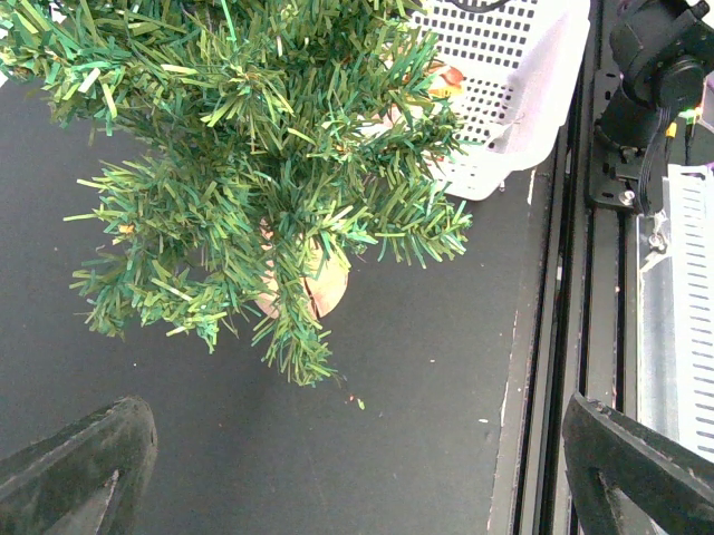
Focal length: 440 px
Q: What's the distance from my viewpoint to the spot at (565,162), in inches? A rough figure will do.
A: I'd estimate 19in.
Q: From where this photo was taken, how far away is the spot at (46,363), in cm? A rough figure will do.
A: It's about 40cm away.
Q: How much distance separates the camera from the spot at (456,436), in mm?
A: Depth: 349mm.
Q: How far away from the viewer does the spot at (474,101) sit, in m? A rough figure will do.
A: 0.51m.
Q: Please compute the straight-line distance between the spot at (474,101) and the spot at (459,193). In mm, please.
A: It comes to 144mm.
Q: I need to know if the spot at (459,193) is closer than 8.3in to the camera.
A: Nope.
